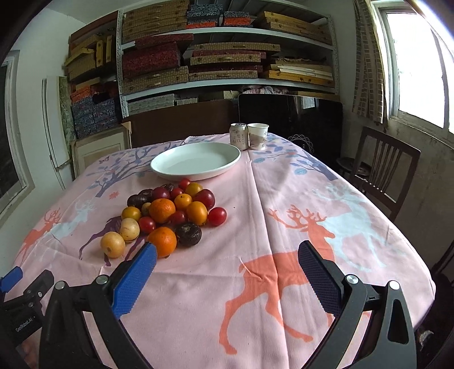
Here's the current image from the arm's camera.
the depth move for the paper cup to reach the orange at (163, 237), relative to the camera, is closer
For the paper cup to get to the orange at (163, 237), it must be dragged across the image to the left.
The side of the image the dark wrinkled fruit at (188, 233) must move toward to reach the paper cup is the right.
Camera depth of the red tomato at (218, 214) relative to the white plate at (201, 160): closer.
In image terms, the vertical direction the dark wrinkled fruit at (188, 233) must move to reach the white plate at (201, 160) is up.
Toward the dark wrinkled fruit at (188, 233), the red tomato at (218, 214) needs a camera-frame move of 1.7 inches to the left, 1.0 inches down and 1.4 inches back.
